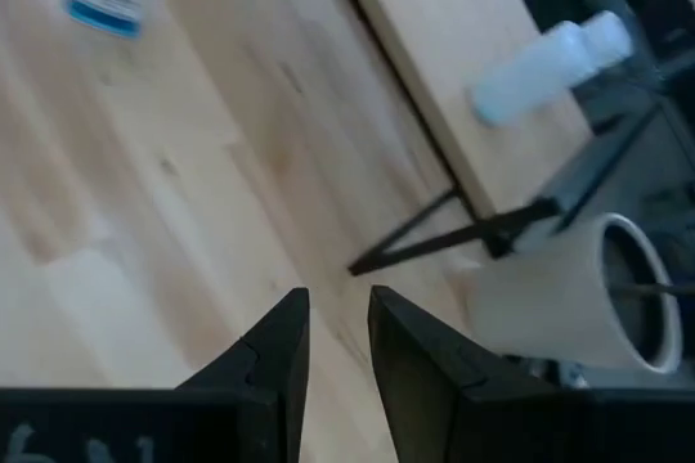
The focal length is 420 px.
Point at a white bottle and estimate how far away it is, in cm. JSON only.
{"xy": [574, 50], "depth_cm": 22.7}
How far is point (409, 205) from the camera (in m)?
0.429
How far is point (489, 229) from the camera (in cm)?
25.4
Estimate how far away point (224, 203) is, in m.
0.315
